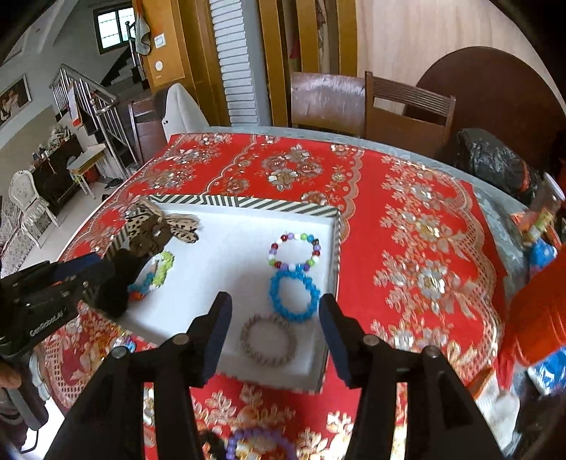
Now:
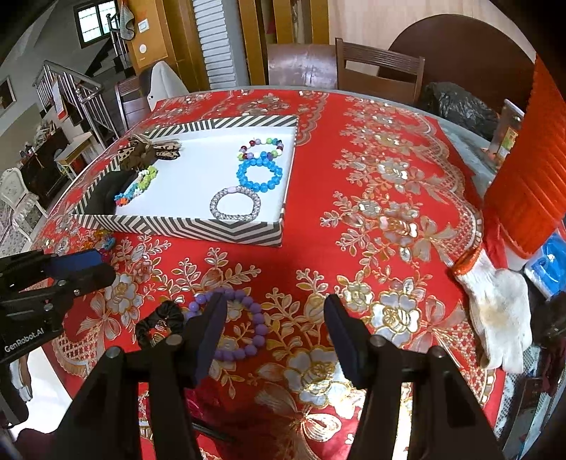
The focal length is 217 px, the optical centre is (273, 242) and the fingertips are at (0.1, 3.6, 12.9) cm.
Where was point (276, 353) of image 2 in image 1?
out of view
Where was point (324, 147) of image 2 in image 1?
[363, 246]
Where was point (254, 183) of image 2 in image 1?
[290, 313]
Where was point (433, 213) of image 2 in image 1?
[461, 334]
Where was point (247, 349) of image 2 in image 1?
out of view
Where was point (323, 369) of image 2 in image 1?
out of view
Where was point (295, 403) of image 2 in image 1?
out of view
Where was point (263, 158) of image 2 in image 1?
[298, 270]
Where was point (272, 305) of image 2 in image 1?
[303, 442]
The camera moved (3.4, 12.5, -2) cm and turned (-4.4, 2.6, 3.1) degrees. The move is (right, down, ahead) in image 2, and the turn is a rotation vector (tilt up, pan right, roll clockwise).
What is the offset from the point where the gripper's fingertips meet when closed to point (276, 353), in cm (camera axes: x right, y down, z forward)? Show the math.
In image 1: out of view, so can't triangulate
Depth ≈ 15.1 cm
Right of the camera ≈ 0.2 cm
Down from the camera ≈ 8.6 cm
From the fingertips = (right, down, depth) - fingertips = (0.2, 8.6, 15.1) - (0.1, 3.6, 12.9) = (0.1, 5.0, 2.2) cm
Would closing now pinch that exact spot? no
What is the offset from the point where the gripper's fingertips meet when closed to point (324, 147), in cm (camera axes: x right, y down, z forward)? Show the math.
In image 1: (363, 246)
Lens distortion: too large to triangulate
Depth ≈ 30.4 cm
Right of the camera ≈ 7.8 cm
Down from the camera ≈ -14.6 cm
From the fingertips = (right, down, depth) - fingertips = (7.8, -14.6, 30.4) - (0.1, 3.6, 12.9) = (7.7, -18.2, 17.5) cm
Would closing now pinch that exact spot? no
